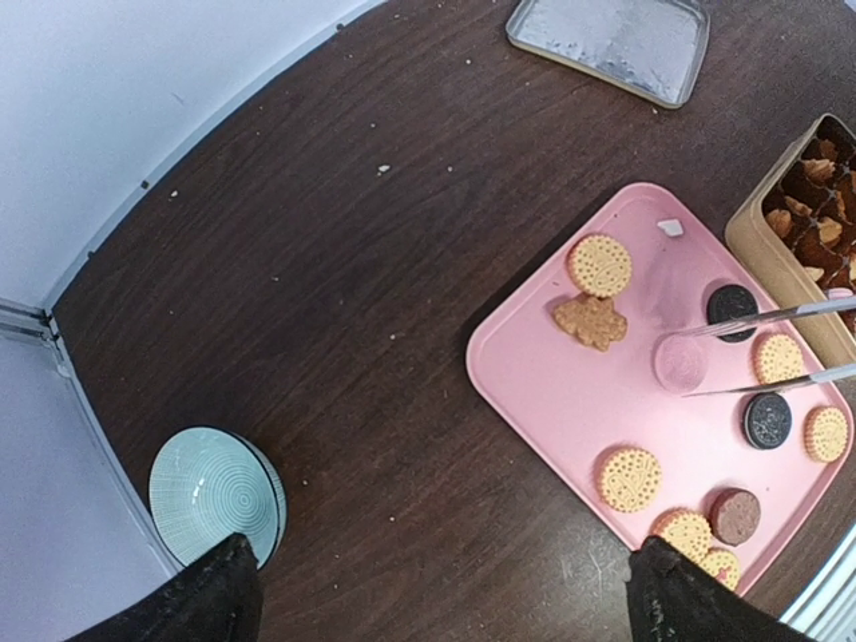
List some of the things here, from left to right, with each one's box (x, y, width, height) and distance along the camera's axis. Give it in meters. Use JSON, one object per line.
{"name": "light blue cup", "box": [148, 427, 140, 141], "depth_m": 0.297}
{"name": "pink tray", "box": [467, 183, 385, 411], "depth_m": 0.310}
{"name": "brown leaf-shaped cookie", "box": [552, 296, 75, 56], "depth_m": 0.308}
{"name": "round beige cookie", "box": [567, 234, 66, 64], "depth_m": 0.314}
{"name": "round beige cookie", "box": [598, 448, 64, 64], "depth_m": 0.288}
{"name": "round beige cookie", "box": [653, 510, 59, 54], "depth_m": 0.276}
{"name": "round beige cookie", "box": [700, 548, 41, 43], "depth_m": 0.271}
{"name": "round chocolate candy", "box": [706, 284, 52, 58], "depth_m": 0.300}
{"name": "round chocolate candy", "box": [709, 488, 52, 58], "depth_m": 0.268}
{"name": "round chocolate candy", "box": [744, 392, 48, 57], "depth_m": 0.282}
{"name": "round beige cookie", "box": [753, 333, 52, 51], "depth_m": 0.289}
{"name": "almond", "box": [765, 209, 28, 29], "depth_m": 0.274}
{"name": "almond", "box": [785, 197, 27, 21], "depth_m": 0.278}

